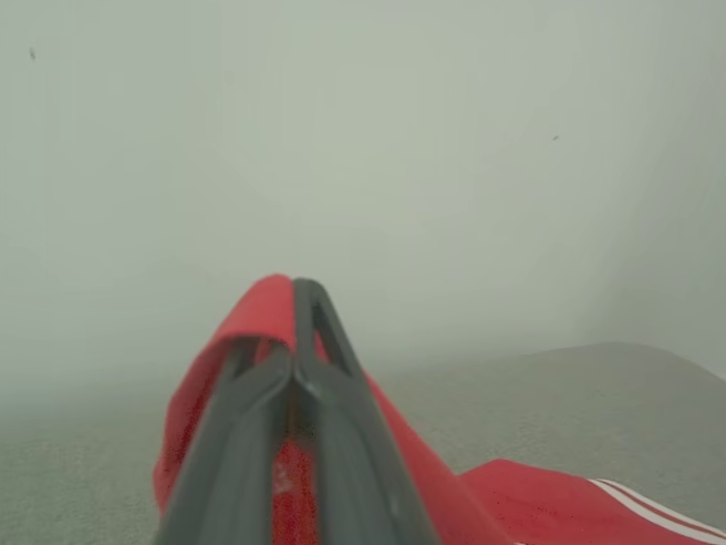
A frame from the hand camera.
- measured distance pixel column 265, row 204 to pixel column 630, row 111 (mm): 492
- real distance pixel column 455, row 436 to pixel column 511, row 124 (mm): 368
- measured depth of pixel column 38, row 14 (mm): 369
